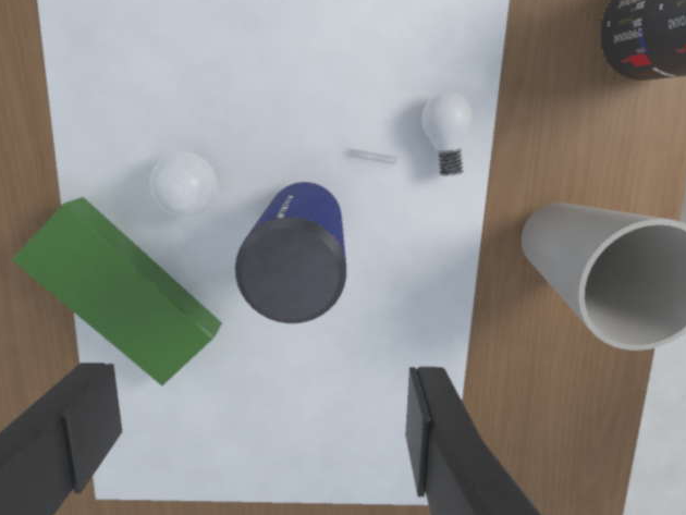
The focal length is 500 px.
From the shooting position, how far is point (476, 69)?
33.4 centimetres

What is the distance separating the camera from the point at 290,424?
407 mm

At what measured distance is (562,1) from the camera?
0.324 meters

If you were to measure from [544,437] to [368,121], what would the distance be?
29.7 centimetres

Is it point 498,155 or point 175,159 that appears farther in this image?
point 498,155

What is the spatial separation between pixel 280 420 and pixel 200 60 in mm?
279

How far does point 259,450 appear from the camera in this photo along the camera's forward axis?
0.413 metres

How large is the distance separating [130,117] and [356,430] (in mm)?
295

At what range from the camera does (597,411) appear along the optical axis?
410 millimetres

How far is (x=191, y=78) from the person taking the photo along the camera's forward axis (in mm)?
332

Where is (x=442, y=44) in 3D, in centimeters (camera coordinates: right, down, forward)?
(6.6, -14.2, 32.9)

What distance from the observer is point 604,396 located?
406 mm

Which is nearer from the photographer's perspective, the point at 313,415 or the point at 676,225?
the point at 676,225

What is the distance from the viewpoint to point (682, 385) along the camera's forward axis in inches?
43.31

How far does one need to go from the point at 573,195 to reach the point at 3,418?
47.7 cm

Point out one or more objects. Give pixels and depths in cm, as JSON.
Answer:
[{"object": "bulb", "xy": [448, 130], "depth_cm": 31.5}, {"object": "can", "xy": [294, 256], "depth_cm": 22.8}, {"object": "cup", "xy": [622, 278], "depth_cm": 32.2}, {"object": "block", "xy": [118, 290], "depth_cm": 34.2}]

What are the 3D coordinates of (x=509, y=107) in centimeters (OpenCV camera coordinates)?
(11.4, -10.4, 34.2)

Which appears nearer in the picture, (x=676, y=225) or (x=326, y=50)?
(x=676, y=225)
